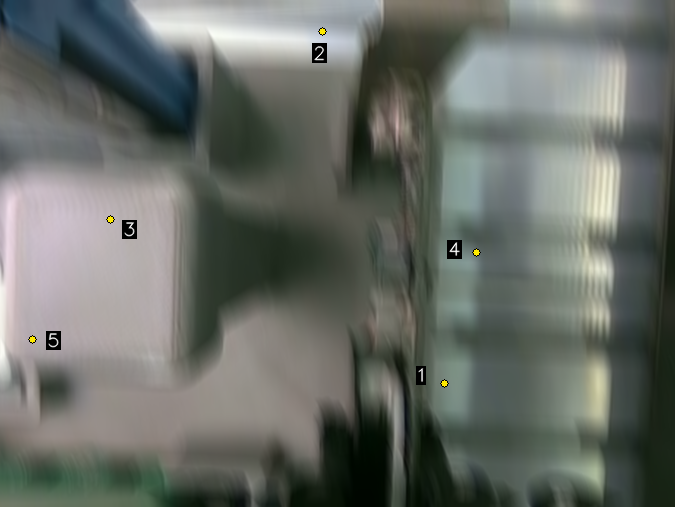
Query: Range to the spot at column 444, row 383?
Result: 225 mm.
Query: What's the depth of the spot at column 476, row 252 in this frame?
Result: 224 mm.
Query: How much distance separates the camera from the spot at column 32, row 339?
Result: 79 mm.
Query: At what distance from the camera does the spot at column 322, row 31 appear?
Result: 225 mm.
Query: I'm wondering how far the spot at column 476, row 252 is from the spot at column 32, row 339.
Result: 175 mm.
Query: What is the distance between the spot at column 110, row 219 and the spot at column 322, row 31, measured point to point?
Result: 169 mm.
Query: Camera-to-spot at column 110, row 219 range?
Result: 79 mm.
